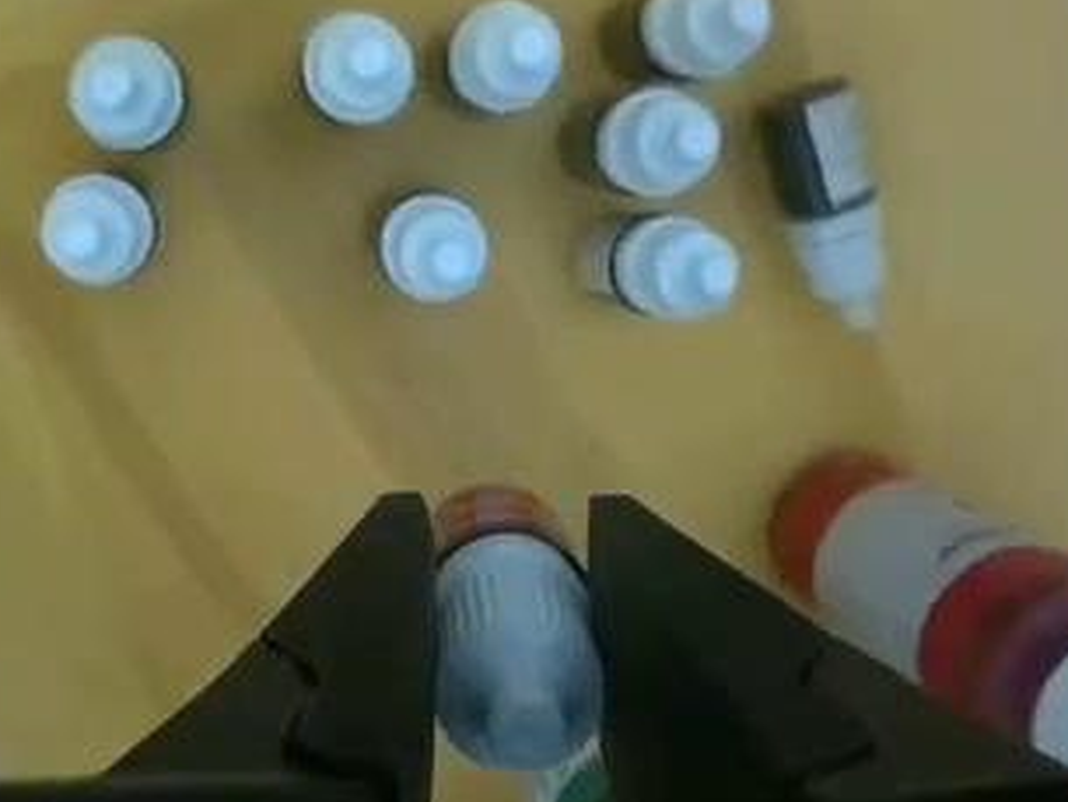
1. Down or up: in the picture, where is the yellow tray at (124, 446) compared with the bottle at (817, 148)?
down
2. Check this for me: is the bottle wider than 3 cm? Answer yes or no.
no
3. Across the image, toward the bottle, which way does the yellow tray at (124, 446) need to go? Left or right?
right
